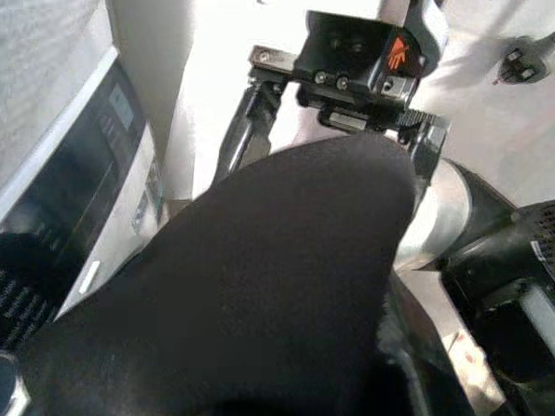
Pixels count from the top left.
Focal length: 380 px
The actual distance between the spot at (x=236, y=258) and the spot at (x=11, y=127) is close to 15.6cm.
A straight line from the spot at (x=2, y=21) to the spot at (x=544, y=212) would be 27.7cm long.
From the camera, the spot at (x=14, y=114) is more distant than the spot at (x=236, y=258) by 9.6cm.
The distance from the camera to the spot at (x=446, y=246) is 25.4cm.
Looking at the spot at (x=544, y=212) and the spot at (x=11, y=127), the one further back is the spot at (x=544, y=212).
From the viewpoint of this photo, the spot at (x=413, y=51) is 14.9cm away.
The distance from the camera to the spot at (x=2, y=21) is 13.6cm.
